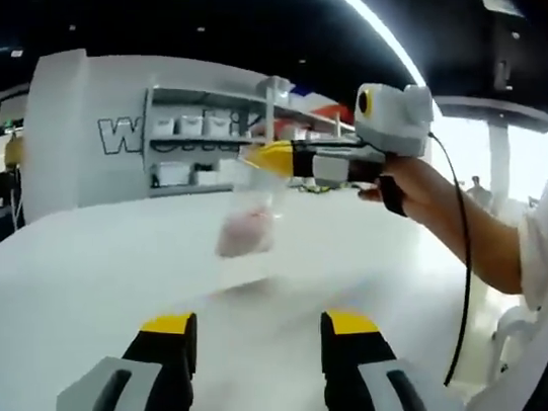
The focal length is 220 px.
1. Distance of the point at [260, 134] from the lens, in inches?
About 122 inches
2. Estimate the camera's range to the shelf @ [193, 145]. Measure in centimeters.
About 280 centimeters
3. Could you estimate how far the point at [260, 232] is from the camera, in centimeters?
About 22 centimeters
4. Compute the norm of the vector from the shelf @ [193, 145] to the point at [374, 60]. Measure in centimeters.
About 334 centimeters
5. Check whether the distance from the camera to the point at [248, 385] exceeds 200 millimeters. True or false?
False
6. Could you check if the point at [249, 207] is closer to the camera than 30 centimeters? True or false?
True
